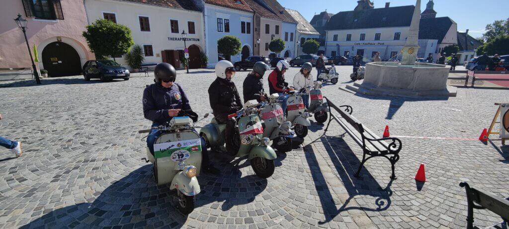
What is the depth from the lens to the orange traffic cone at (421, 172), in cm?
380.3
